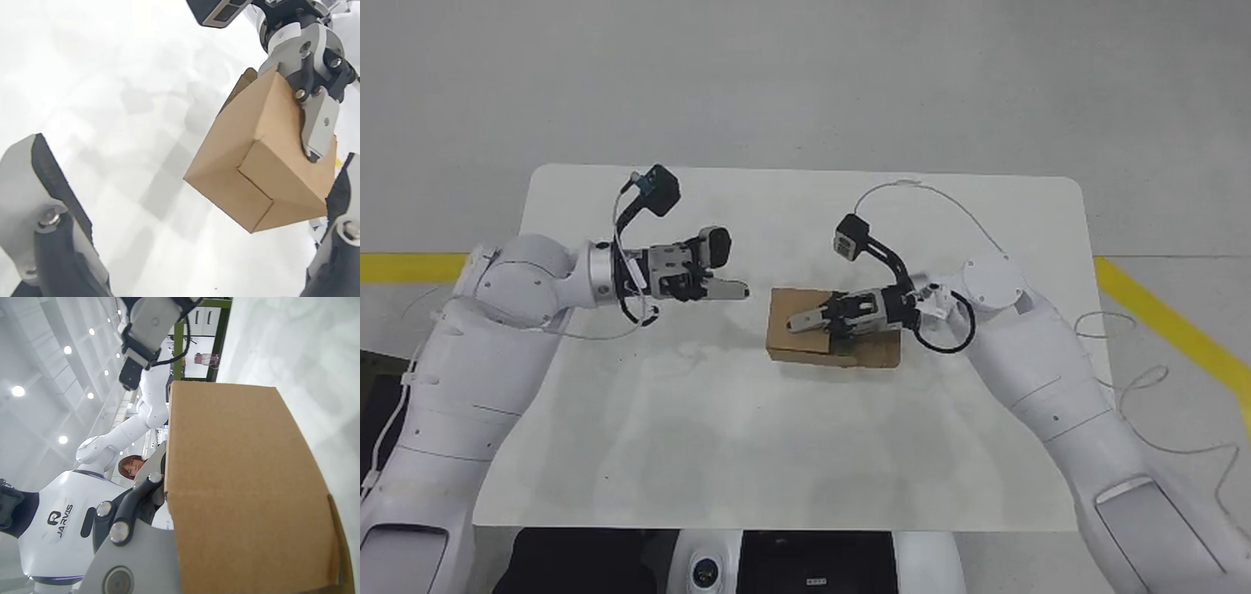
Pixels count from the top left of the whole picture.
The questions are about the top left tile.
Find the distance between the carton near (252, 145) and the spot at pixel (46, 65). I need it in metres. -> about 0.243 m
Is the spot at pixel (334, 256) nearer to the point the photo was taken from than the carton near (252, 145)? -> yep
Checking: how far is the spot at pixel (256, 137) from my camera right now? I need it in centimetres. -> about 15.6 cm
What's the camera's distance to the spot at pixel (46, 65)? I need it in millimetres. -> about 295 mm
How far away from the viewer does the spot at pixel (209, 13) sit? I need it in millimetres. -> about 192 mm
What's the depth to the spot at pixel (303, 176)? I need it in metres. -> about 0.166 m
